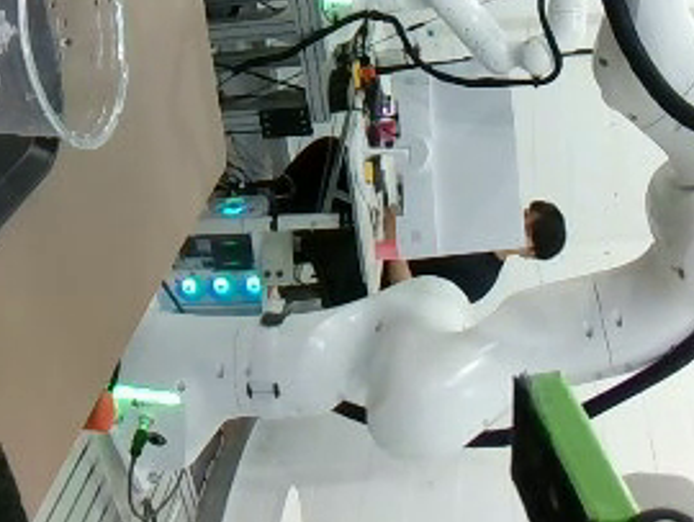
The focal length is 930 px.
Which is the closer of the two, pixel (456, 9) or pixel (8, 212)?
pixel (8, 212)
I need to know which of pixel (577, 173) and pixel (636, 371) is farther from the camera.
pixel (577, 173)
What's the camera depth reading for pixel (427, 214), in m? Round it. Digits only.
2.8
Say the depth of pixel (21, 60). [m] Round it. Digits only.
0.3
